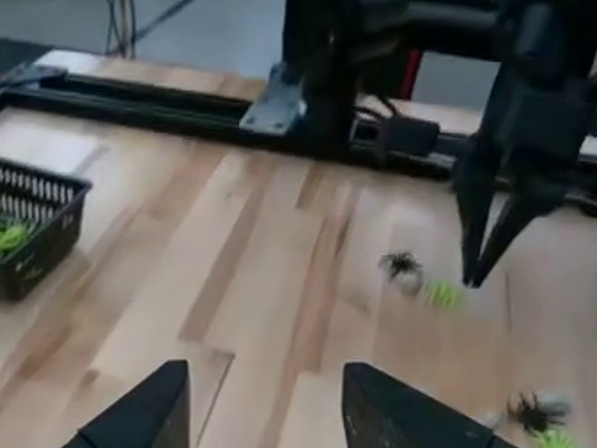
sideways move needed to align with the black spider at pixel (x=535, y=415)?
Roughly 7 inches right for the black spider at pixel (x=535, y=415).

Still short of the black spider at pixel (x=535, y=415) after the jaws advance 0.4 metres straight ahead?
nope

